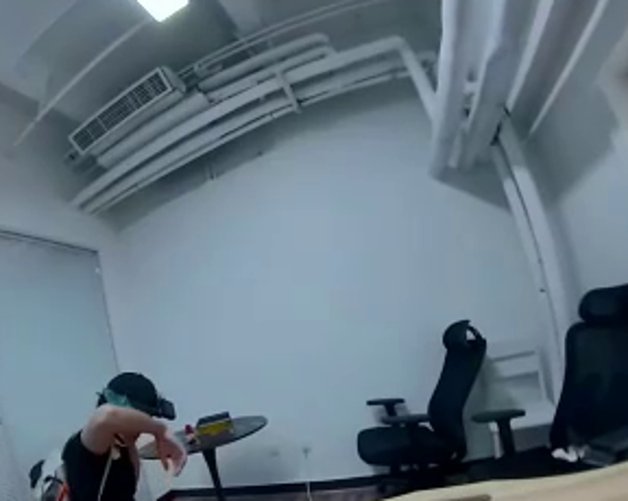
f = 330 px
Q: What's the distance from my viewpoint to the surface at [515, 155]?
A: Roughly 5.7 feet.
Q: What's the distance from my viewpoint to the surface at [430, 218]?
A: Roughly 7.3 feet.
Q: What's the distance from my viewpoint to the surface at [430, 175]?
A: Roughly 7.5 feet.
Q: What's the distance from my viewpoint to the surface at [9, 105]?
A: Roughly 6.8 feet.
Q: What's the distance from my viewpoint to the surface at [293, 249]?
A: Roughly 7.8 feet.
Q: What's the distance from my viewpoint to the surface at [55, 251]?
A: Roughly 7.0 feet.
Q: Guess how far the surface at [212, 404] is from the lens.
A: Roughly 7.3 feet.
